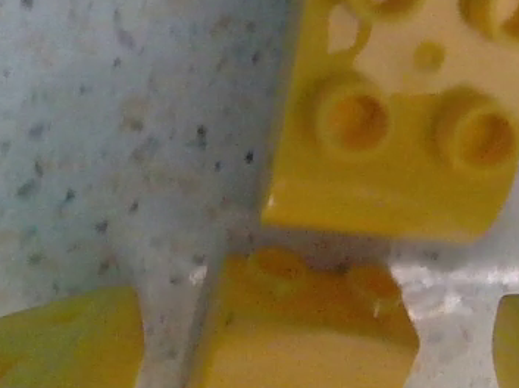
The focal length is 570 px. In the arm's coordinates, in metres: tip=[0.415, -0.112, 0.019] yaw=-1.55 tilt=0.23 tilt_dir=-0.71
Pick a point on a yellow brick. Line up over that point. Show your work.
Yellow brick: at (302, 371)
Where the gripper would land: (316, 322)
Error right in the picture ≈ -0.004 m
Error up in the picture ≈ -0.003 m
Picture right, in the arm's axes = (cos(yaw), sin(yaw)) = (cos(-1.55), sin(-1.55)) = (0.021, -1.000)
Picture up, in the arm's axes = (-sin(yaw), cos(yaw)) = (1.000, 0.021)
Move = error right × picture right + error up × picture up = -0.004 × (0.021, -1.000) + (-0.003) × (1.000, 0.021) = (-0.003, 0.004) m
Goal = tip + move = (0.415, -0.112) + (-0.003, 0.004) = (0.412, -0.108) m
Length of the move = √((-0.003)² + 0.004²) = 0.005 m
Lined up before the move (within 0.02 m)? 0.005 < 0.02, so yes
